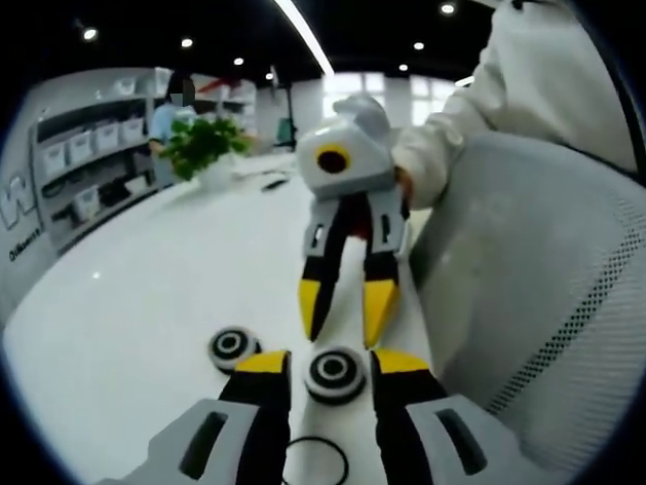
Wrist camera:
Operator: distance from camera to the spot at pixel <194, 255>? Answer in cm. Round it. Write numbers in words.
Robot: thirty-one centimetres
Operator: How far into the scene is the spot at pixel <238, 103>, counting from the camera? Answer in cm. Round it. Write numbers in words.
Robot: three hundred twenty-eight centimetres
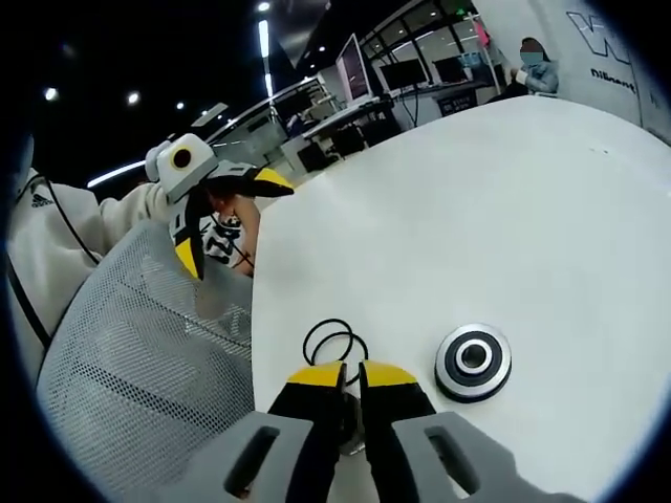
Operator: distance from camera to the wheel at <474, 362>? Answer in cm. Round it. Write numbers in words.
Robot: nine centimetres
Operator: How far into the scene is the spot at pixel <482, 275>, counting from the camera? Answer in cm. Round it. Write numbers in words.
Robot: fourteen centimetres
